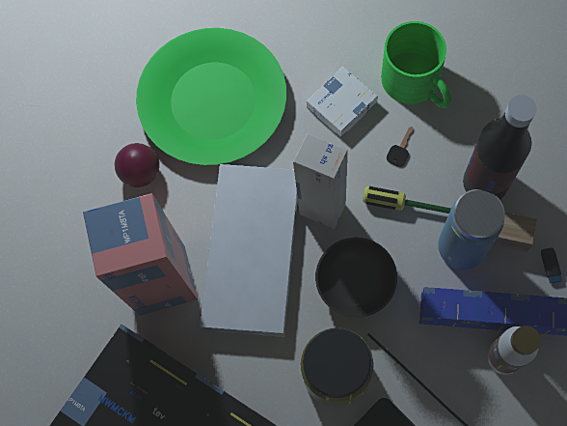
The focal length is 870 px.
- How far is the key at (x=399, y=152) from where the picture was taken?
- 113.6 cm
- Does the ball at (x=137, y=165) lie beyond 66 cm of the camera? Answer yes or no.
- yes
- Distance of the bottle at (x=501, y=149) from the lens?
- 96.1 cm
